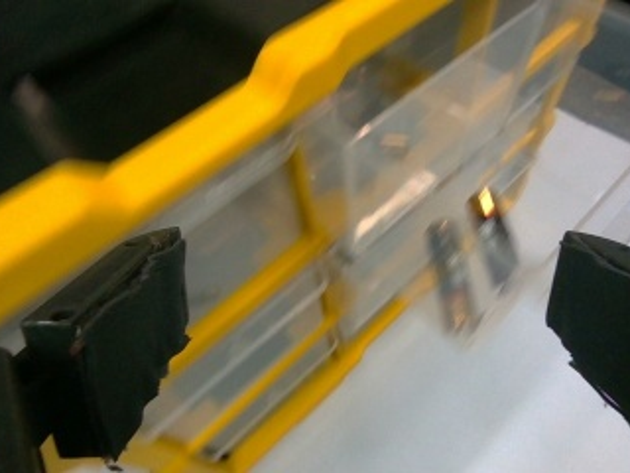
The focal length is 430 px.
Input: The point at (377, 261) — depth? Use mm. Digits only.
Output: 209
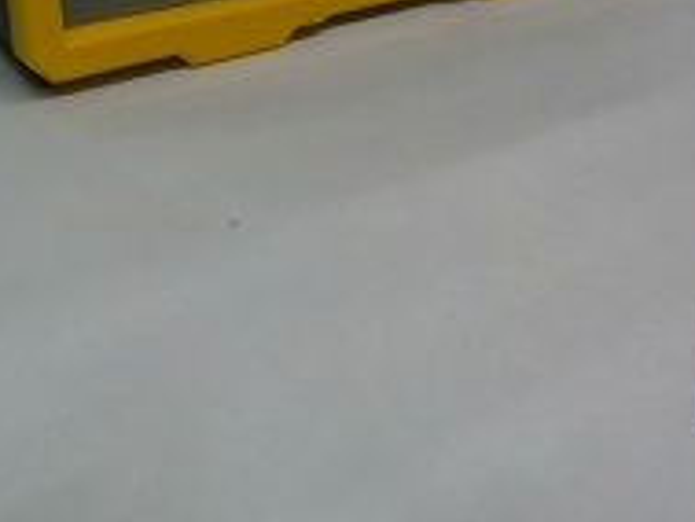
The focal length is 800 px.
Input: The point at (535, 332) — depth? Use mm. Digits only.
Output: 252
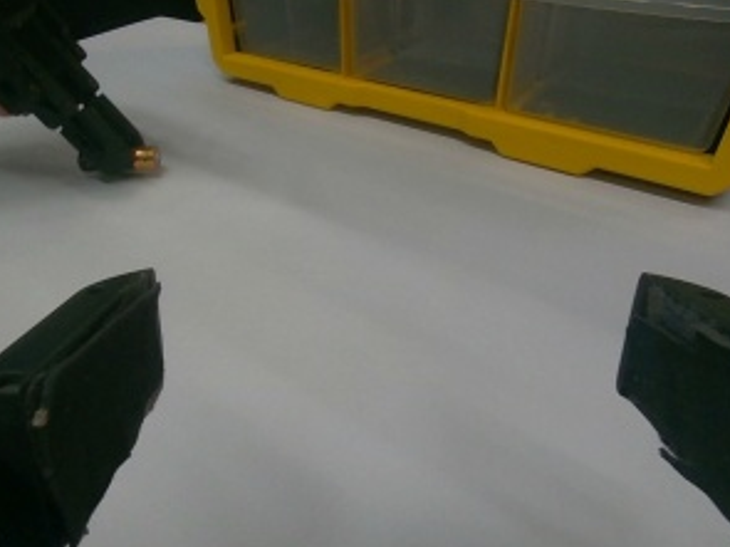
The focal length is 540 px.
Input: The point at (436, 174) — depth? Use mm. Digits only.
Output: 332
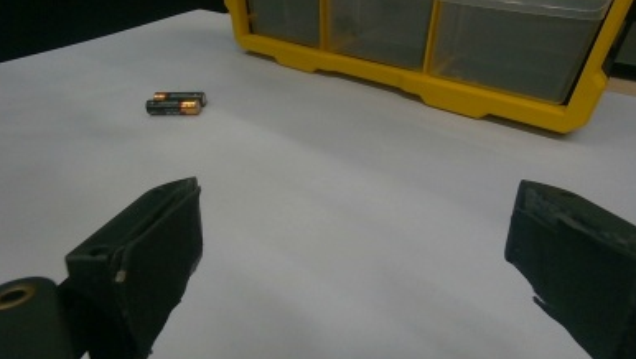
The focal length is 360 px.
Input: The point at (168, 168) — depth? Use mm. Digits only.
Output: 282
